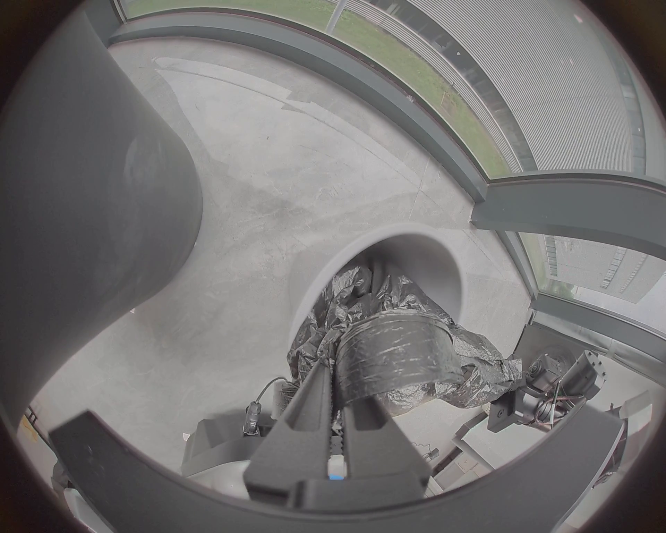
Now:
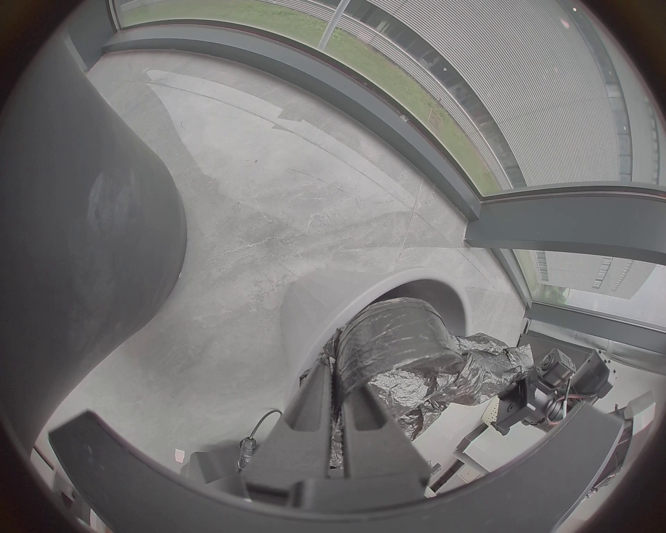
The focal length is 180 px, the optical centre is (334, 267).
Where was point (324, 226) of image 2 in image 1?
[332, 199]
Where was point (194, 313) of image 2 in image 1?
[207, 280]
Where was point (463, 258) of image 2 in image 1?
[469, 240]
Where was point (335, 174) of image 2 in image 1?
[343, 151]
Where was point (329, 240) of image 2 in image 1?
[336, 213]
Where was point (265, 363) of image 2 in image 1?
[273, 330]
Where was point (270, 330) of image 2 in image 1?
[279, 296]
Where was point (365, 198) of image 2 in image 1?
[371, 174]
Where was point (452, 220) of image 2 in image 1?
[458, 200]
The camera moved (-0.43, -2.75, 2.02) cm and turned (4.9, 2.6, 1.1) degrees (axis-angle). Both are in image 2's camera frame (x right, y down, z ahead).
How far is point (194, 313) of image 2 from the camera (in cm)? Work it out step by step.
Match in image 1: (207, 280)
Lens distortion: too large to triangulate
Depth by eye ≈ 26.8 cm
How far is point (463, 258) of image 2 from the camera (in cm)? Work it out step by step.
Match in image 1: (469, 240)
Lens distortion: too large to triangulate
Depth by eye ≈ 52.8 cm
